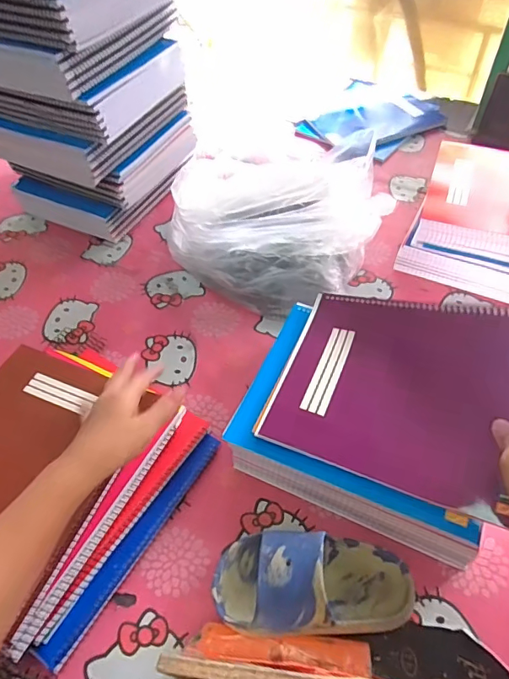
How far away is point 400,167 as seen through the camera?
0.868 meters

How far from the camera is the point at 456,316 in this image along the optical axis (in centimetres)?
49.1

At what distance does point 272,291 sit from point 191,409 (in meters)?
0.196

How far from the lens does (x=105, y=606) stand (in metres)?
0.436

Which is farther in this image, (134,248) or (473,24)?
(473,24)

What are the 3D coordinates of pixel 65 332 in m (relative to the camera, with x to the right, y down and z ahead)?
(-0.264, -0.010, 0.649)

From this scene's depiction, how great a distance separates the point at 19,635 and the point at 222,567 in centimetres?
17.6

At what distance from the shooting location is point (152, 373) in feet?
1.574

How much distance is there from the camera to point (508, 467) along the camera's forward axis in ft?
1.233

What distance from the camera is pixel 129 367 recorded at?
0.497m

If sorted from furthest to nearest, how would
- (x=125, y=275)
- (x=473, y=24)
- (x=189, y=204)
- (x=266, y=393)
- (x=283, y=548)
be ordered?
(x=473, y=24) > (x=125, y=275) > (x=189, y=204) > (x=266, y=393) > (x=283, y=548)

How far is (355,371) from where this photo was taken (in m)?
0.503

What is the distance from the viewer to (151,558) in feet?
1.516

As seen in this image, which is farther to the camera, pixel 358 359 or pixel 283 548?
pixel 358 359

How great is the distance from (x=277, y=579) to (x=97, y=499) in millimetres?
187

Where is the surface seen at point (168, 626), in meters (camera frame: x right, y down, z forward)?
(-0.078, 0.263, 0.427)

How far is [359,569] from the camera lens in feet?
1.439

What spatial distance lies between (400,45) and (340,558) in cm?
163.9

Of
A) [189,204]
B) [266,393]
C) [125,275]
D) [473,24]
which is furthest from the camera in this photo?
[473,24]

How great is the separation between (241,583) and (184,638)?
68 mm

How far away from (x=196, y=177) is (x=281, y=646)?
55.6cm

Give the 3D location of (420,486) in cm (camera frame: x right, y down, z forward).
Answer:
(15.6, 13.8, 43.5)

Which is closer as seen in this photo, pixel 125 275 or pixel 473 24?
pixel 125 275
